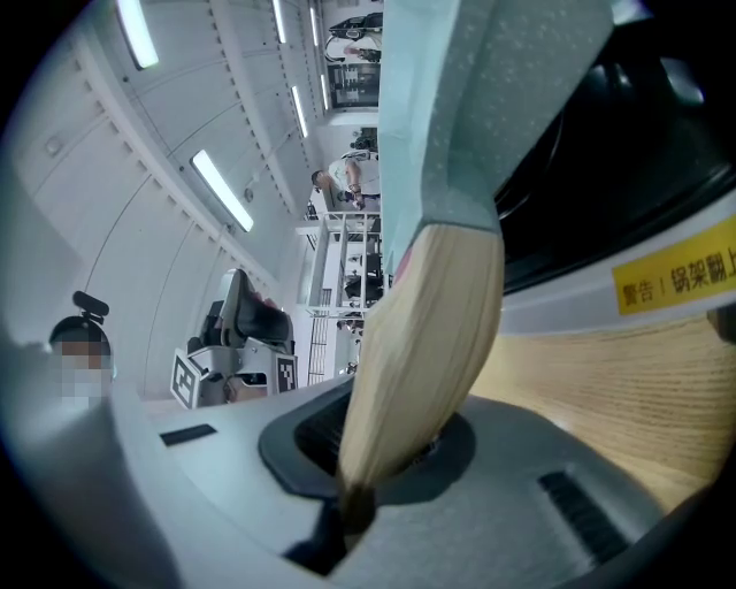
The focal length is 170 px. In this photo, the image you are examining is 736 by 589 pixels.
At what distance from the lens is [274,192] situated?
309.4cm

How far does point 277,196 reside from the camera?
3.261m

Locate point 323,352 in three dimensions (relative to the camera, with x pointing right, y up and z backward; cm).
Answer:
(-116.7, -156.2, -419.5)

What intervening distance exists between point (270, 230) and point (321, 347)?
2986 millimetres

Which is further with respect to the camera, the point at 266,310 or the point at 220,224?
the point at 220,224

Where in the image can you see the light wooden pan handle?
(419,346)

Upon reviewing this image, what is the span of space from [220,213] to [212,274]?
0.839m

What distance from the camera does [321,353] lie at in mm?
4180

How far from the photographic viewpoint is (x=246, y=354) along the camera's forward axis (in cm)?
18.1

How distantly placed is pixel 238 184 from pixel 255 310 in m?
3.087

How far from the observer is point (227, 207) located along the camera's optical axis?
1586 mm

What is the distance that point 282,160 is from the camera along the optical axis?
313.5 centimetres

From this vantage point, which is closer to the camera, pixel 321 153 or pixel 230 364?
pixel 230 364

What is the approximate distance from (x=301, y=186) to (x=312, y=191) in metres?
0.825

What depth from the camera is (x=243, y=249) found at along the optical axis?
7.118 feet

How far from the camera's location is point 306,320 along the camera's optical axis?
4264 millimetres

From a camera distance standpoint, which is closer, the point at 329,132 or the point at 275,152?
the point at 275,152

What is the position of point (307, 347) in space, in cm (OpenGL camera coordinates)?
(-157.8, -144.7, -416.1)
